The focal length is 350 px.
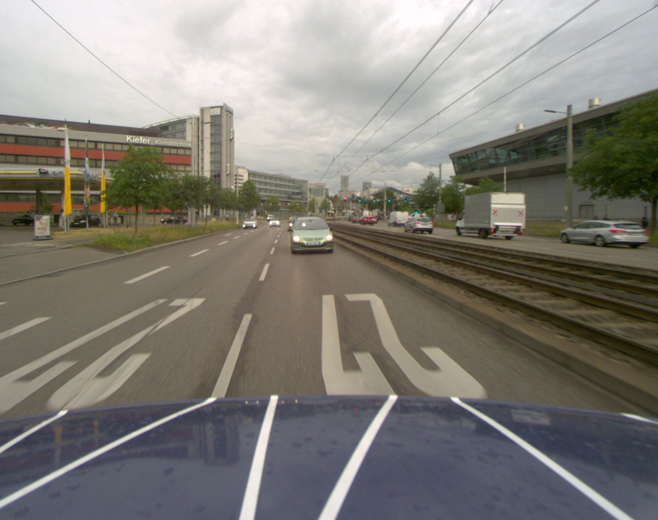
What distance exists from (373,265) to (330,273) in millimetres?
1481

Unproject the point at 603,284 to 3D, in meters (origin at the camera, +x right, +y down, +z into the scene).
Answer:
(6.46, 0.49, 9.78)

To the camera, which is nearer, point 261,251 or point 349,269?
point 349,269

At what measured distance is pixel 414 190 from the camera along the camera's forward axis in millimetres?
74975

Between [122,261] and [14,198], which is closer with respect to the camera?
[122,261]

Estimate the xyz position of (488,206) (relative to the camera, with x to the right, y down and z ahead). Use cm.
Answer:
(1075, -386, 2627)

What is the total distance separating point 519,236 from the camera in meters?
25.6

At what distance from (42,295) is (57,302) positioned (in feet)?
3.33

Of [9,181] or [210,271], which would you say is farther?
[9,181]

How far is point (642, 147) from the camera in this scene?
26417mm

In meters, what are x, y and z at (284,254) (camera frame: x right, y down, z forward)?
(-2.05, -0.26, 15.10)

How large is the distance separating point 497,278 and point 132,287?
29.7 ft

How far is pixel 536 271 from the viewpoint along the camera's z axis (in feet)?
34.2

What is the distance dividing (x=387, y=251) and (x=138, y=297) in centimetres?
1181

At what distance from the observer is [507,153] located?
224 ft

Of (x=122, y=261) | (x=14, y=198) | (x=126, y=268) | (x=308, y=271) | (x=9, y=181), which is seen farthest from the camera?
(x=14, y=198)

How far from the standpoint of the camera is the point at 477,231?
28.9m

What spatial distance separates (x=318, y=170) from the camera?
32.5 meters

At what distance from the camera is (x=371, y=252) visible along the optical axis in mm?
15412

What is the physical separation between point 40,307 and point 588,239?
26.0 metres

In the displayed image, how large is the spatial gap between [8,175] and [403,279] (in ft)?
124

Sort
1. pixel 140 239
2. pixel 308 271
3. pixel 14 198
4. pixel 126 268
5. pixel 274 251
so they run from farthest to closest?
pixel 14 198, pixel 140 239, pixel 274 251, pixel 126 268, pixel 308 271

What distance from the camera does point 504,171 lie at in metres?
70.7
